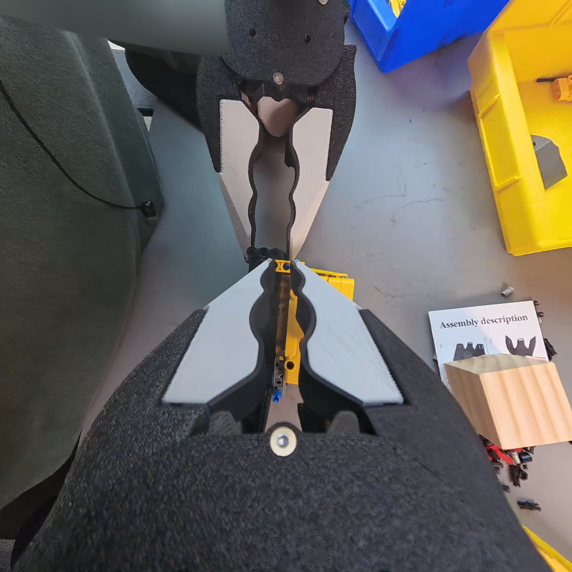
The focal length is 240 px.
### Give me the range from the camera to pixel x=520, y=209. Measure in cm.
20 cm

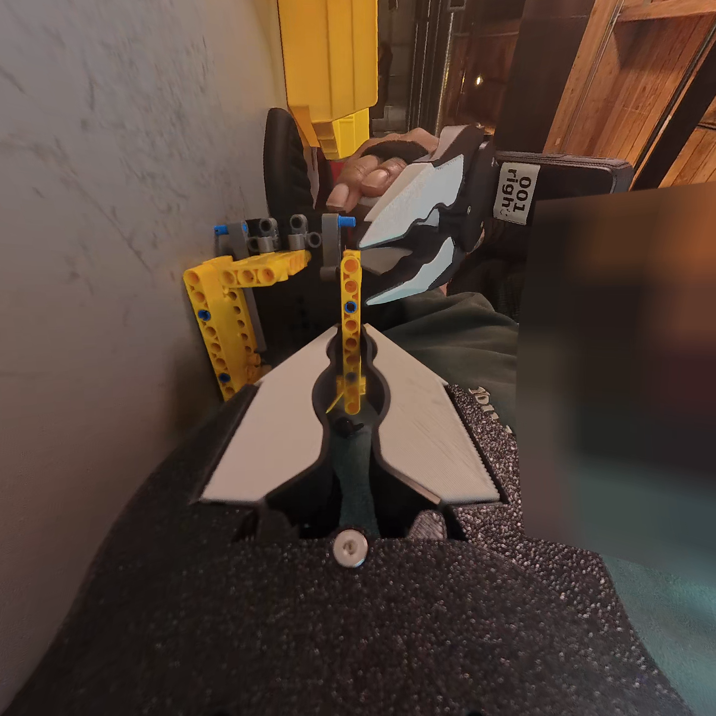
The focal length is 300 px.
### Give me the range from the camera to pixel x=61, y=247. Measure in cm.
7 cm

